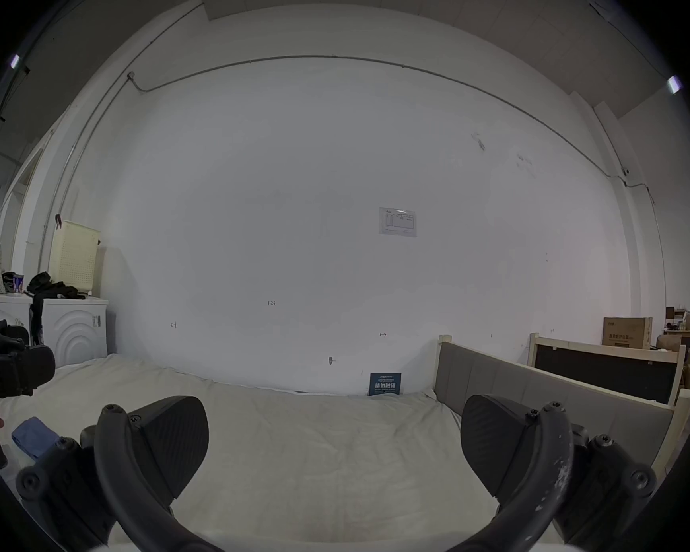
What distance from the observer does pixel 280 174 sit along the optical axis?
124.8 cm

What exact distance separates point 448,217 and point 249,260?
1212 mm

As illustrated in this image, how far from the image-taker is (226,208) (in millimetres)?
1205

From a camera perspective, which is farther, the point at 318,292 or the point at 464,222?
the point at 464,222

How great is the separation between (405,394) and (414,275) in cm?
66.7

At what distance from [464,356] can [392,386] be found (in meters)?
0.468

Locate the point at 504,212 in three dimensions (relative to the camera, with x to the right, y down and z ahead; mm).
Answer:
(1149, -472, 1333)

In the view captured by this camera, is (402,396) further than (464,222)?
No

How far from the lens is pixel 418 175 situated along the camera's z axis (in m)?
1.309

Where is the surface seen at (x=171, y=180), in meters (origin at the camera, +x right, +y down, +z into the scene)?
(-1.226, -0.701, 1.204)

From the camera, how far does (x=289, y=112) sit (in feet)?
4.287

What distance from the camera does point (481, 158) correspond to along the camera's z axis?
137.6 cm

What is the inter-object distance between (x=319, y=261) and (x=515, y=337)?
4.573ft

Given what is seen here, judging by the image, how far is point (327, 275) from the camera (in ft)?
3.929

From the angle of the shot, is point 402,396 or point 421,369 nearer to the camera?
point 402,396

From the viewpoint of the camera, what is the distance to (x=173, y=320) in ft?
3.610

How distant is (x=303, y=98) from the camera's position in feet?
4.359

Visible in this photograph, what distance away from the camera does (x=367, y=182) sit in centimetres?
127.7

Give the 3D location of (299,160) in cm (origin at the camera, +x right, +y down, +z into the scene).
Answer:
(-27.6, -71.4, 126.6)

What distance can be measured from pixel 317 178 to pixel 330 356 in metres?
1.013

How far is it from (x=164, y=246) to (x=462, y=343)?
196.7cm
